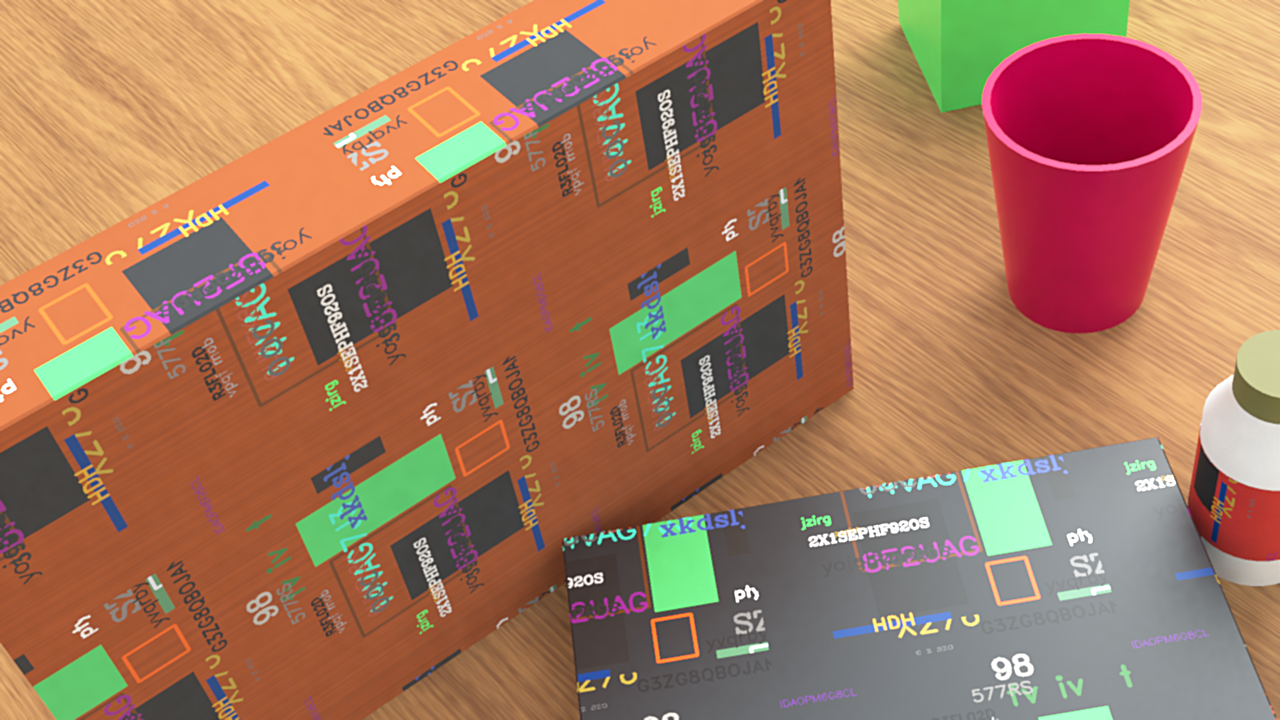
<question>Is the cup at 1086,212 nearer the camera than the spot at pixel 69,688, or is it the reverse?</question>
<answer>The spot at pixel 69,688.</answer>
<question>Is the spot at pixel 354,105 nearer the camera than the spot at pixel 1136,22, or is it the reverse?</question>
<answer>The spot at pixel 354,105.</answer>
<question>If I'm looking through this camera, how far away is the spot at pixel 799,647? No need to be exact.</question>
<answer>Around 584 mm.</answer>
<question>Could you estimate how far the spot at pixel 810,13 is from the camera? No need to be exact.</question>
<answer>Around 552 mm.</answer>
<question>How far is the cup at 1086,212 located from the spot at pixel 354,105? No need to be exact.</question>
<answer>Around 278 mm.</answer>
<question>what depth is the spot at pixel 1177,635 at
No need to be exact.</question>
<answer>Around 568 mm.</answer>
<question>If I'm looking through this camera, how far away is the spot at pixel 577,501? No need to be exact.</question>
<answer>Around 624 mm.</answer>
